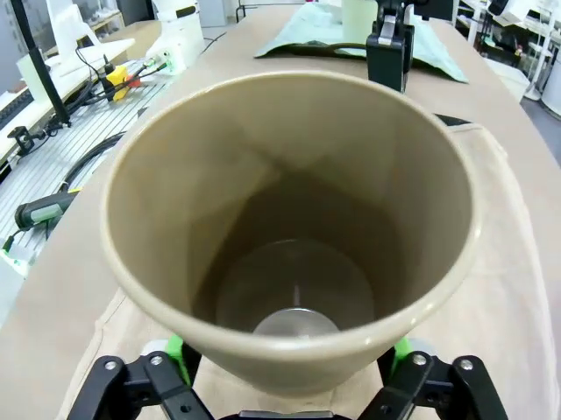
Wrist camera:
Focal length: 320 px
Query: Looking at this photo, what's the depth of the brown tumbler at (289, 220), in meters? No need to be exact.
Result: The brown tumbler at (289, 220) sits about 0.15 m away.
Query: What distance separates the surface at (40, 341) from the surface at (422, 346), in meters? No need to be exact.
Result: They're about 0.28 m apart.
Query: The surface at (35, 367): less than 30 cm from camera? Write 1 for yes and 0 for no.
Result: 1
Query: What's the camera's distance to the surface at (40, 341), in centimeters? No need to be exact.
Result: Its depth is about 20 cm.
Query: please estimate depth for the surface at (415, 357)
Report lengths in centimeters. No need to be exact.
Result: Around 9 cm.
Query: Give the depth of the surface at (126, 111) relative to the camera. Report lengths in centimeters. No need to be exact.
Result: Depth: 71 cm.
